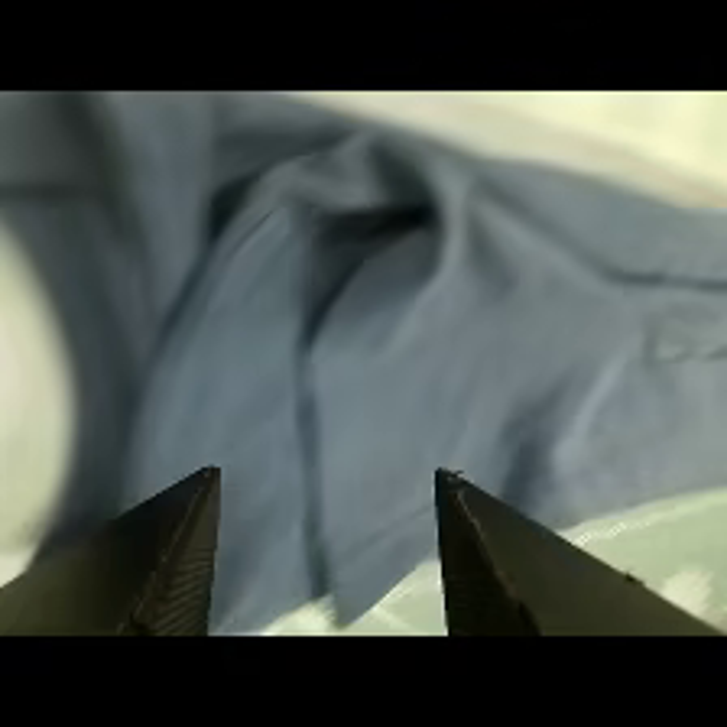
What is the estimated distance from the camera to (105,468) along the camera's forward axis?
23.2cm

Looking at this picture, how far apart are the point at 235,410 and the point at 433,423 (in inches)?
3.60

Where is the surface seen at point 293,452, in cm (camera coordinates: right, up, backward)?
(-1.6, -2.7, -27.2)

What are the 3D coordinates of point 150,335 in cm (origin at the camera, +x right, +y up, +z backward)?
(-5.4, 1.2, -22.3)

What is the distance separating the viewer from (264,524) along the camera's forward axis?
27.7cm

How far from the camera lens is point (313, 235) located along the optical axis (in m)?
0.24

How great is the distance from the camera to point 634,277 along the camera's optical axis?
35.2 cm

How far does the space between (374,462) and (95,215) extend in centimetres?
14.3

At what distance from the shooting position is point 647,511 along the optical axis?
453 mm

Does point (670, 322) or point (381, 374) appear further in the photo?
point (670, 322)

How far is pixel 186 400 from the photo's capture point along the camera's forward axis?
238mm

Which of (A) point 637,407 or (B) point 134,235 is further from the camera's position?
(A) point 637,407

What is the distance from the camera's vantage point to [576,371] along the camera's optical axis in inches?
13.87

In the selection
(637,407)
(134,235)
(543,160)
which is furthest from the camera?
(637,407)

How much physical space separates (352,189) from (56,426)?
0.11 meters

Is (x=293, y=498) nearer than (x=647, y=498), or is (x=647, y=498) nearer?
(x=293, y=498)

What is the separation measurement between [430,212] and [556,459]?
0.526 ft

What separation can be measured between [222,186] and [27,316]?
6.3 centimetres

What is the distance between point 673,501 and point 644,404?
10.1cm

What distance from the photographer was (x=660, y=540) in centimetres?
47.9

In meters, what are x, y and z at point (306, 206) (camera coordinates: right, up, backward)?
(-0.010, 0.052, -0.236)

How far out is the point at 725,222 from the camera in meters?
0.38

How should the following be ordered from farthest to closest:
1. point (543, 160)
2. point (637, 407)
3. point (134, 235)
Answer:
point (637, 407) → point (543, 160) → point (134, 235)
